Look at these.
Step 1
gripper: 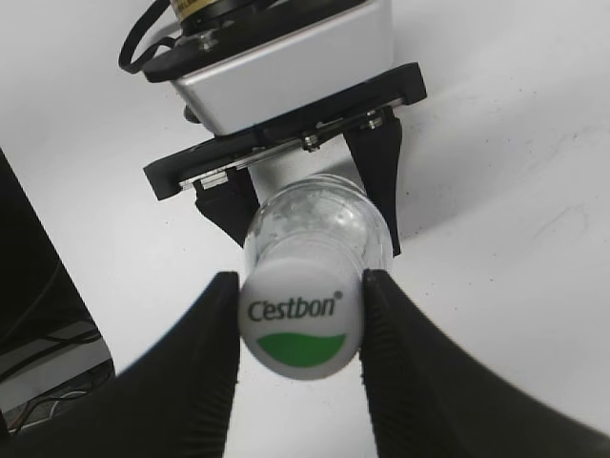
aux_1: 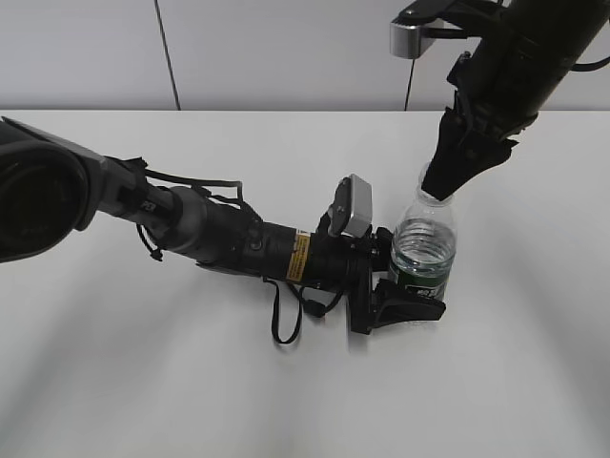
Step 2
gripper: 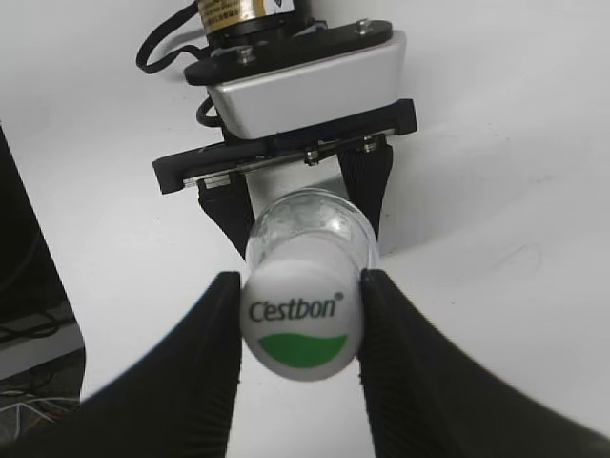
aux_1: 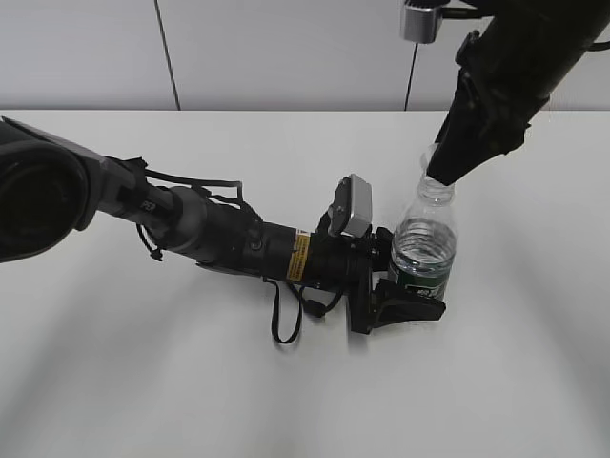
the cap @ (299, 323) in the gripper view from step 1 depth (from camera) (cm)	11
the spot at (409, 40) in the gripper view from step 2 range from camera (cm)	29
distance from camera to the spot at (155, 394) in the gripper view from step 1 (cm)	7
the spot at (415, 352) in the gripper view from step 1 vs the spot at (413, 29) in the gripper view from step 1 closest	spot at (415, 352) in the gripper view from step 1
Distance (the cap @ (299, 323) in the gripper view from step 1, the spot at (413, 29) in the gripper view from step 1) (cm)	21
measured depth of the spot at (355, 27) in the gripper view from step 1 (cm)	14
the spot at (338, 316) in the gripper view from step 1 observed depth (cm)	11
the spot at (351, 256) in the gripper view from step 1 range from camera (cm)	12
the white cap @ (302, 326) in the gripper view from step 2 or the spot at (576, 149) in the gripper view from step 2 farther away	spot at (576, 149) in the gripper view from step 2
